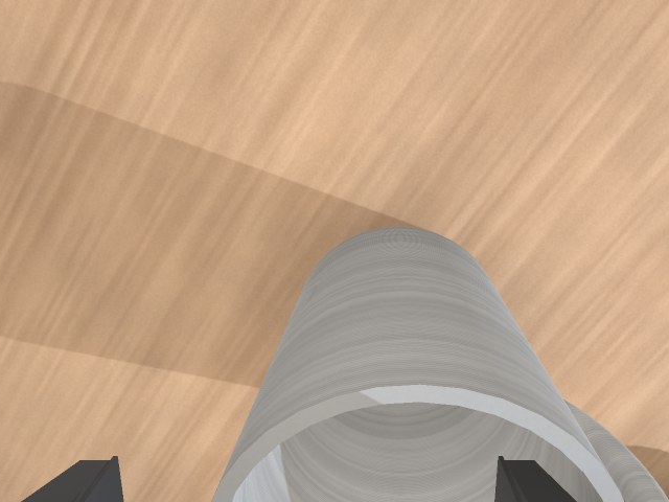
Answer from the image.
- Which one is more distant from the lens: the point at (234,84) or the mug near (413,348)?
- The point at (234,84) is further away.
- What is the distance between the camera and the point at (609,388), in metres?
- It's about 0.186m away.
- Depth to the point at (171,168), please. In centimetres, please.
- Maybe 17.8cm.
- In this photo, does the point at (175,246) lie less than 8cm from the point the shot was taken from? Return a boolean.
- false
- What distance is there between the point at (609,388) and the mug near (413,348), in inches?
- The distance is about 5.4in.
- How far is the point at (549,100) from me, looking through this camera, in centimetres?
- Approximately 16.1cm.
